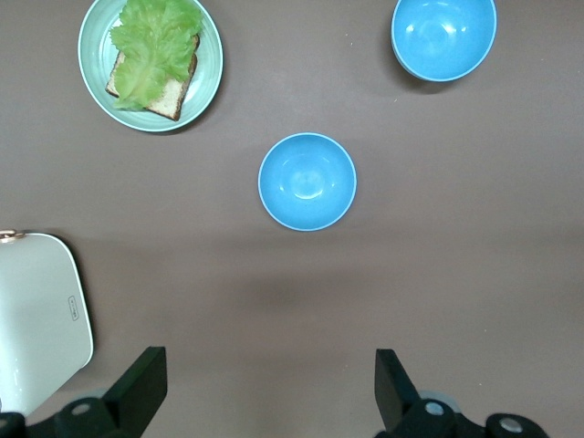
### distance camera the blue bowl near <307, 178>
about 52.4 cm

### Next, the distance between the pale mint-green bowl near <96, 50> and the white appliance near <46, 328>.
about 39.1 cm

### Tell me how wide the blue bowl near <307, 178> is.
about 13.6 cm

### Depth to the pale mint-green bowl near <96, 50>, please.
about 49.7 cm

